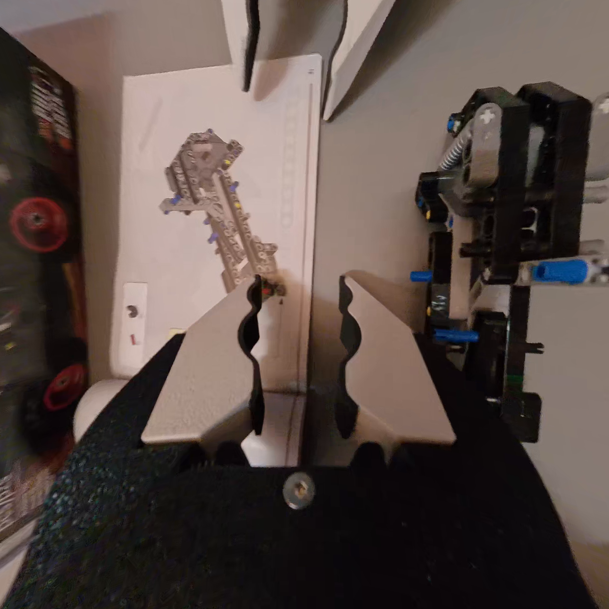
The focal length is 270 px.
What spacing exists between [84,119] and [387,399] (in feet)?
0.817

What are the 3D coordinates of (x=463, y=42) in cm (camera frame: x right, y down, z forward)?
(8.5, -14.0, 14.5)

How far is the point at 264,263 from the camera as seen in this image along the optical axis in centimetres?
16.0

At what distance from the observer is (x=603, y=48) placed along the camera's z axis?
13.5 centimetres

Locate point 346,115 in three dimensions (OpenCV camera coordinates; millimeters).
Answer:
(24, -108, 154)

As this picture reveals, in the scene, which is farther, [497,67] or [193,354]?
[497,67]

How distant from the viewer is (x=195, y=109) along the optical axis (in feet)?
0.545

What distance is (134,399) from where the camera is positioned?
0.231ft

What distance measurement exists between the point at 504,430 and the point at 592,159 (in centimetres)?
8.5

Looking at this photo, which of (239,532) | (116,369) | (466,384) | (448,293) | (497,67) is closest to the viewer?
(239,532)

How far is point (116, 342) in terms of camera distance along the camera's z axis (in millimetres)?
171

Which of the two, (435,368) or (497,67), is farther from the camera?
(497,67)

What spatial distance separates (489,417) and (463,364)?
0.208ft

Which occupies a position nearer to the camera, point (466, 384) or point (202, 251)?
point (466, 384)

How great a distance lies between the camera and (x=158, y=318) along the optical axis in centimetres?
16.8

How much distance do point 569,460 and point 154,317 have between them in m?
0.244

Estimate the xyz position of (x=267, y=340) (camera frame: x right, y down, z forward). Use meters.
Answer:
(-0.022, 0.021, 0.159)

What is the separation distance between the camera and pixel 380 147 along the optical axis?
15.1 centimetres

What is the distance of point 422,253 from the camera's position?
0.148 meters

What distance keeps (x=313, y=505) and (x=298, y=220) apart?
13.8 centimetres

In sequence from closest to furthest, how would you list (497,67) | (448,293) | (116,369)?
1. (448,293)
2. (497,67)
3. (116,369)

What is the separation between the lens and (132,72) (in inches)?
6.79

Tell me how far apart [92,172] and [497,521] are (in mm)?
253
